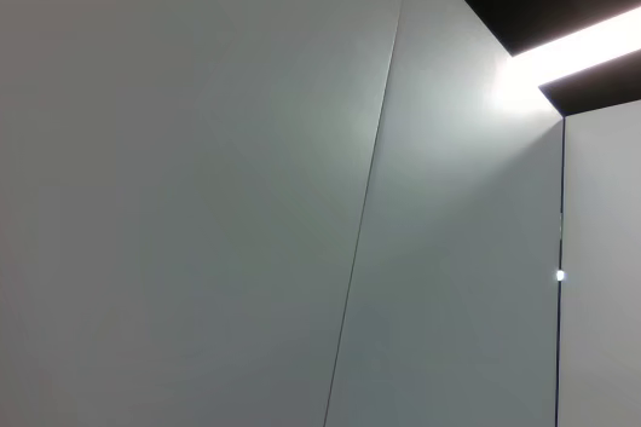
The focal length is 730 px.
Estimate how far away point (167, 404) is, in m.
0.537
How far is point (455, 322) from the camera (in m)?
0.850
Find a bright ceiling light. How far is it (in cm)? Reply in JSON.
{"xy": [629, 32], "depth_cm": 208.8}
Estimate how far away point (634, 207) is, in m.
1.058
